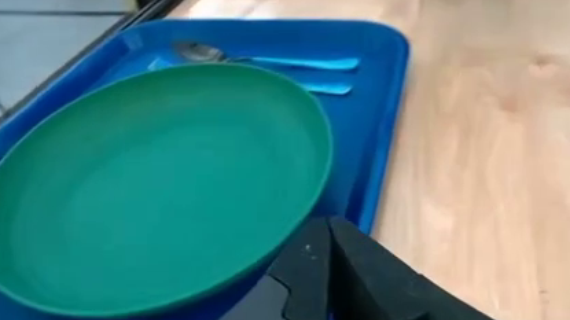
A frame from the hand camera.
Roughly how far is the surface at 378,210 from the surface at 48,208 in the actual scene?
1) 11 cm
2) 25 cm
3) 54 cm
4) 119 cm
2)
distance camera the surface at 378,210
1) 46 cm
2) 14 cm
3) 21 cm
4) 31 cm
4)
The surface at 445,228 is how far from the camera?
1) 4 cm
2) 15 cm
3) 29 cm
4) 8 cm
3)
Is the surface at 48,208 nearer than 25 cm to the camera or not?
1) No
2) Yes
1)
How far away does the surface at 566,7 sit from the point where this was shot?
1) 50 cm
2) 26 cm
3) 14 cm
1)
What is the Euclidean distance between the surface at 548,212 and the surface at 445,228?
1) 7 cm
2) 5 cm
1)
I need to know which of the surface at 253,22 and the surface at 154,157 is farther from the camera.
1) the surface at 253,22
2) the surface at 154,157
1)
